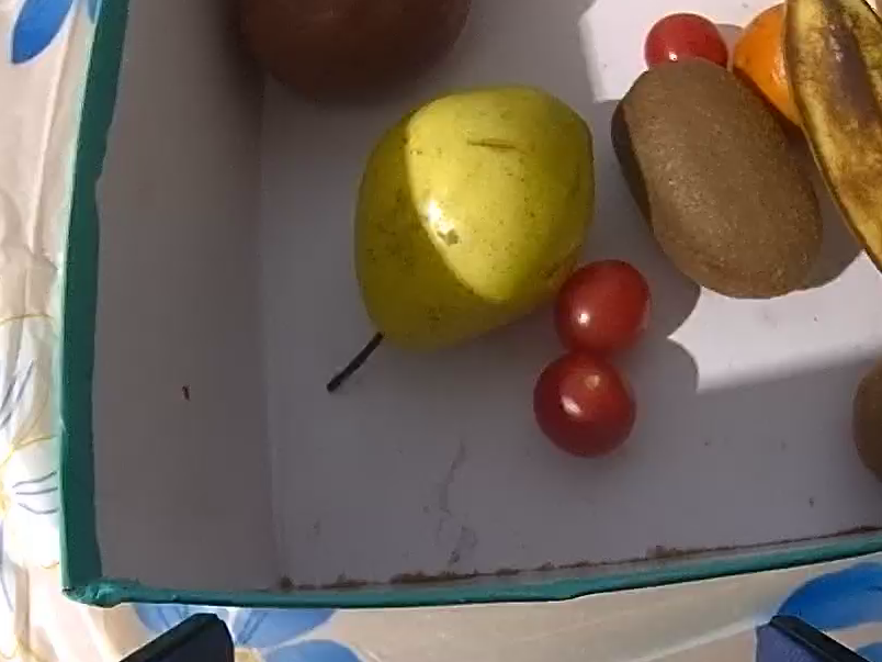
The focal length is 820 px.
To slide the orange fruit at (x=764, y=52) away from the centre of the photo, which side of it should you push on, left or right?
left

In which direction, leftward or rightward from the camera, would a sideways sweep of the yellow pear bring it into contact with the orange fruit at (x=764, y=52)?
rightward

If a horizontal line sweeps up the photo from its bottom edge, which would it touch first, the orange fruit at (x=764, y=52) or the yellow pear?
the yellow pear

If the items were listed from top to bottom as they appear in the image, would the orange fruit at (x=764, y=52) come before the yellow pear?
yes

